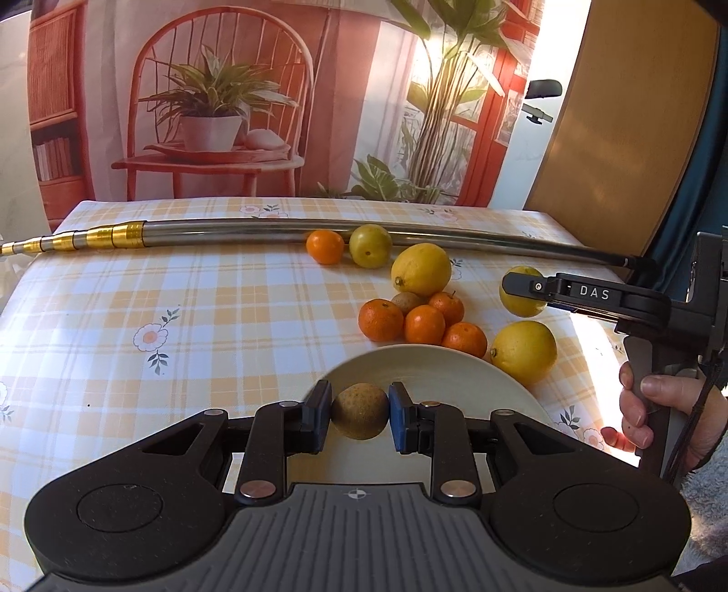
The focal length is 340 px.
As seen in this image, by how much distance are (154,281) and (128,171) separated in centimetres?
56.4

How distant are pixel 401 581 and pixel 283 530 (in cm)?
2.2

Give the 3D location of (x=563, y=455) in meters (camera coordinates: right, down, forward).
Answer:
(0.049, 0.035, 0.064)

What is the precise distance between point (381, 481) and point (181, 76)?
771mm

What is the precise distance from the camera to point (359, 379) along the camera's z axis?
23.2 cm

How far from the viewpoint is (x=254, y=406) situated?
221 millimetres

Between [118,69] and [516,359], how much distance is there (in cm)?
86.5

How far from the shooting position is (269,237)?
1.176 feet

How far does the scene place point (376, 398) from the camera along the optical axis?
133mm

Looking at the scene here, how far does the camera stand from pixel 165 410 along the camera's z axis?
202mm

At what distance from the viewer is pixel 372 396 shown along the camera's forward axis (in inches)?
5.24

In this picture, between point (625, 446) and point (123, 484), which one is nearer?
point (123, 484)

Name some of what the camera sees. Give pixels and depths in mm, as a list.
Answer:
- lone orange mandarin (324, 246): 344 mm
- small round brown fruit (361, 410): 129 mm
- yellow checked table (205, 310): 278 mm
- big yellow lemon (421, 269): 306 mm
- green-yellow fruit (370, 246): 341 mm
- long steel telescopic pole (255, 230): 352 mm

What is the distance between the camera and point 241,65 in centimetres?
53.5

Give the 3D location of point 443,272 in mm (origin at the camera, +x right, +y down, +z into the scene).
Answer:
(81, -33, 314)

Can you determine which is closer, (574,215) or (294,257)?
(294,257)

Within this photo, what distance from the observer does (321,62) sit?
567 mm

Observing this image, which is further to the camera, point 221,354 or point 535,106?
point 535,106
